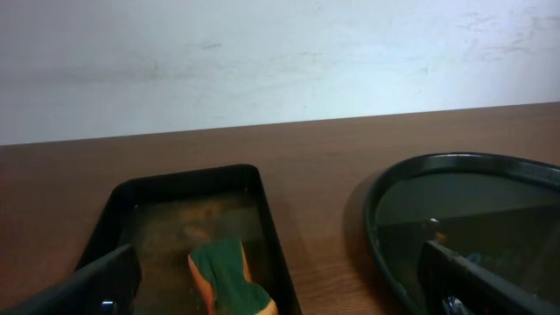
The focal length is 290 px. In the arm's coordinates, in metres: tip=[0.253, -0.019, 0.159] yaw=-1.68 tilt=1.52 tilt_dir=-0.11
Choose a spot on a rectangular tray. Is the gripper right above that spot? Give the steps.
Rectangular tray: at (171, 211)
Going straight down, the gripper lands: below the image
Offset right in the image ≈ -0.148 m
Offset up in the image ≈ 0.225 m
Image right, in the arm's axes = (cos(yaw), sin(yaw)) = (cos(-1.68), sin(-1.68)) = (-0.109, -0.994)
Image up, in the arm's axes = (-sin(yaw), cos(yaw)) = (0.994, -0.109)
Move = offset right · image right + offset up · image up = -0.148 · (-0.109, -0.994) + 0.225 · (0.994, -0.109) = (0.240, 0.123) m
Target = tip + move = (0.253, -0.019) + (0.240, 0.123) = (0.493, 0.104) m
Distance to move = √(0.240² + 0.123²) = 0.270 m
Lined up (within 0.02 m)? 0.270 ≥ 0.02, so no
